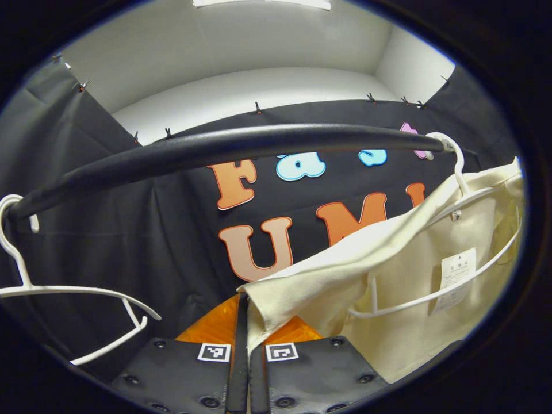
Relative to the camera, the rail @ (226, 150) sits at a depth of 3 in.
Measured point to point, pixel (402, 192) and the rail @ (226, 150) are 40 in apart.
The extra depth of pixel (251, 114) over pixel (402, 192) is 6 in.
From pixel (253, 113) to pixel (219, 211) it is 28 in.
